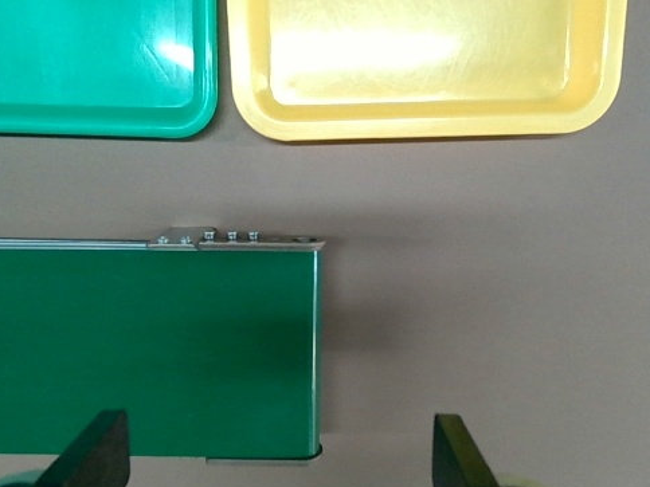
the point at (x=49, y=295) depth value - 33.9 cm
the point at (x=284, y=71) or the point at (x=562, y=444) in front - The point at (x=284, y=71)
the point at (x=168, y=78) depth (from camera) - 37.7 cm
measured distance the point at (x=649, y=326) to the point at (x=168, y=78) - 42.2 cm
